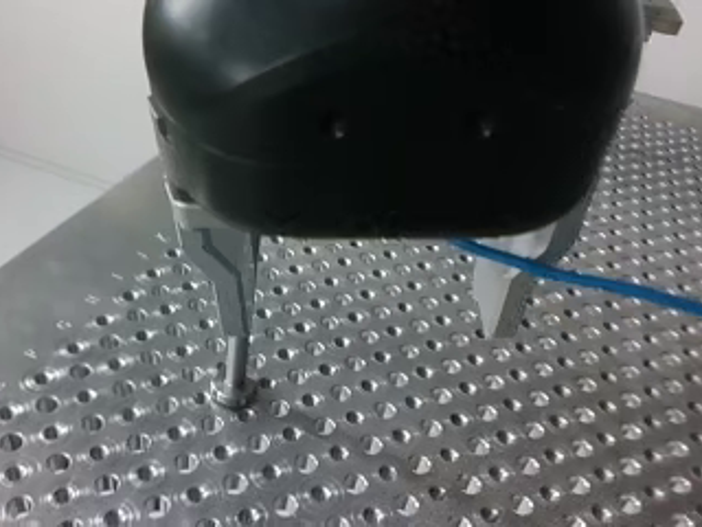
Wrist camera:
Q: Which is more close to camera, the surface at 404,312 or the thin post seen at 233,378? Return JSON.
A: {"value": "thin post seen at 233,378"}
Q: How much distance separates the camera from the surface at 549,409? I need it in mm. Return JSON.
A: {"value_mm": 297}
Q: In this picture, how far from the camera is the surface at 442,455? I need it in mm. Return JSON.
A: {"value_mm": 270}
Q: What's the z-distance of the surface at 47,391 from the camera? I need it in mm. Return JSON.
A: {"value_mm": 257}
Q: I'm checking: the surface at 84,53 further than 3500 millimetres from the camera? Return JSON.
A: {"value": false}
